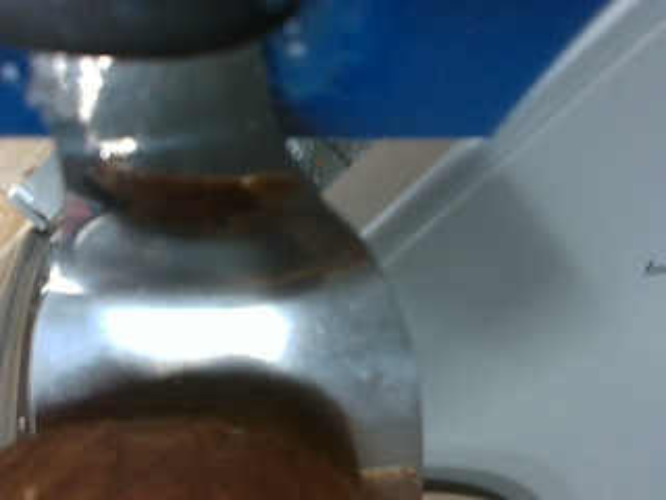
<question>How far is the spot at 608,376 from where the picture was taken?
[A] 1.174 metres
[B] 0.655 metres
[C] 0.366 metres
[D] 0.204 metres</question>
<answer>D</answer>
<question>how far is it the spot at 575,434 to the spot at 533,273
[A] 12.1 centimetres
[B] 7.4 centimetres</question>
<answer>B</answer>
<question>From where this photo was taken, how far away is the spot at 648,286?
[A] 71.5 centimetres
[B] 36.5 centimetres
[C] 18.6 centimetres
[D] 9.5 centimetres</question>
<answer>C</answer>
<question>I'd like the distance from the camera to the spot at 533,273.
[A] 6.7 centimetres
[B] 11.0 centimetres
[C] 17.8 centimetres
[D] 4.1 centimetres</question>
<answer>C</answer>
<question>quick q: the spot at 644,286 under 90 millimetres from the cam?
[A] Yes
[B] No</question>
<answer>B</answer>
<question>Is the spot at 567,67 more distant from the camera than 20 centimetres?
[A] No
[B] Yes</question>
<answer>A</answer>
